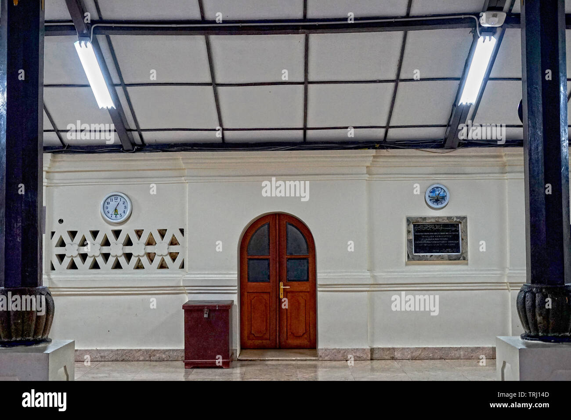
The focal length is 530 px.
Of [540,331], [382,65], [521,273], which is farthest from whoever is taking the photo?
[521,273]

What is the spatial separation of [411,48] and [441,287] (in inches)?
142

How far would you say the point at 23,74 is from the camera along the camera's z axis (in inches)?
173

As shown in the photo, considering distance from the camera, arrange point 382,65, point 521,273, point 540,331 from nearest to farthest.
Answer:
point 540,331, point 382,65, point 521,273

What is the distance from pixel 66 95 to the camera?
709 centimetres

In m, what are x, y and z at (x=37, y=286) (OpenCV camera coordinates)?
(-2.05, 0.64, 4.36)

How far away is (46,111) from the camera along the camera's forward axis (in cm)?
734

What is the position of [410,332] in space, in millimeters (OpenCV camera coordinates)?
(1900, 1860, 7988)

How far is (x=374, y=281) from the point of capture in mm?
7973

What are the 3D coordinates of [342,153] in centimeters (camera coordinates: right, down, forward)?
(86, -86, 790)

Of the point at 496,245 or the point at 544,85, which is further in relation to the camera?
the point at 496,245

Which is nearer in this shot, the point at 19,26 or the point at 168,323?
the point at 19,26

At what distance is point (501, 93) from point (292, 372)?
4724 millimetres

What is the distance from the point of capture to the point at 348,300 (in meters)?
7.94

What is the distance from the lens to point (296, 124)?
7.61 metres

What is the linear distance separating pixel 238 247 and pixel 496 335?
4182mm

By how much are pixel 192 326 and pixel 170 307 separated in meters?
0.69

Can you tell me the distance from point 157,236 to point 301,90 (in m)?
3.17

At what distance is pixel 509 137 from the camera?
7895 mm

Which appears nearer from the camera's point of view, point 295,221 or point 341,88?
point 341,88

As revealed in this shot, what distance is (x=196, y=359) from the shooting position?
743 cm

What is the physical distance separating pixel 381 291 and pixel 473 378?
182cm

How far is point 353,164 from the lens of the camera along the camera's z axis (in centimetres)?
798
